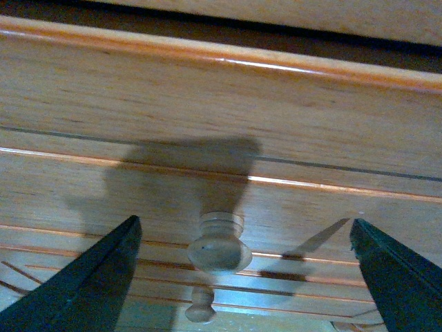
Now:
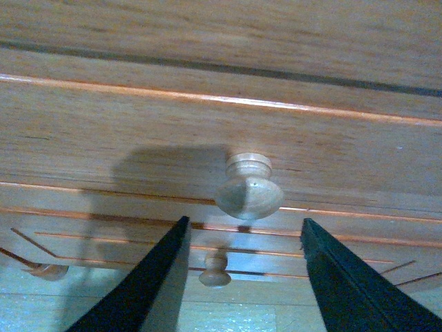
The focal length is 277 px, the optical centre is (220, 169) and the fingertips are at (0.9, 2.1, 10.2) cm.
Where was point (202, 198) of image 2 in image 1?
[183, 243]
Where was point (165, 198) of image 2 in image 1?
[150, 243]
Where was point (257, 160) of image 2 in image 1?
[228, 219]
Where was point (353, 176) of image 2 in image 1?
[322, 232]
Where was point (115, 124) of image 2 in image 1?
[95, 187]
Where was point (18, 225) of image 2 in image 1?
[10, 260]
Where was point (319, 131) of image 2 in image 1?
[283, 198]
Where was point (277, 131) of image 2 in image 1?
[244, 197]
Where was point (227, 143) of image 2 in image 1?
[200, 203]
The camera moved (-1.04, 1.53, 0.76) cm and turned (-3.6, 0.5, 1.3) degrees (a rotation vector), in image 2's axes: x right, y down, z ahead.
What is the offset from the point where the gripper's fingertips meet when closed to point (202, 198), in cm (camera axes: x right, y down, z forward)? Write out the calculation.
Same point in image 1: (183, 243)
Lens distortion: small
With the camera's turn undone = (183, 243) rotated by (3.6, -0.5, -1.3) degrees = (183, 226)
Shift in y = 226 - 198 = 28 px
Pixels from centre = 226 - 169 = 57 px
Depth = (focal length * move down - pixels from centre * move ahead) / shift = (277 * 1.53 - 57 * 0.76) / 28 = (423.81 - 43.32) / 28 = 380.49 / 28 = 13.6 cm
Right of the camera = (x - centre x) * depth / focal length = (202 - 220) * 13.6 / 277 = -0.9 cm
Down from the camera = (y - centre y) * depth / focal length = (198 - 169) * 13.6 / 277 = 1.4 cm
Offset = (right, down, depth) - fingertips = (-0.9, 1.4, 13.6) - (0.9, 2.1, 10.2) = (-1.8, -0.7, 3.4) cm
Would the fingertips close on that exact spot? no
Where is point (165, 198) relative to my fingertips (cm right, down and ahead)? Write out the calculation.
Same point in image 1: (150, 243)
Lens distortion: small
With the camera's turn undone = (150, 243) rotated by (3.6, -0.5, -1.3) degrees = (150, 226)
Shift in y = 226 - 198 = 28 px
Pixels from centre = 226 - 169 = 57 px
Depth = (focal length * move down - pixels from centre * move ahead) / shift = (277 * 1.53 - 57 * 0.76) / 28 = (423.81 - 43.32) / 28 = 380.49 / 28 = 13.6 cm
Right of the camera = (x - centre x) * depth / focal length = (165 - 220) * 13.6 / 277 = -2.7 cm
Down from the camera = (y - centre y) * depth / focal length = (198 - 169) * 13.6 / 277 = 1.4 cm
Offset = (right, down, depth) - fingertips = (-2.7, 1.4, 13.6) - (0.9, 2.1, 10.2) = (-3.6, -0.7, 3.4) cm
Would the fingertips close on that exact spot? no
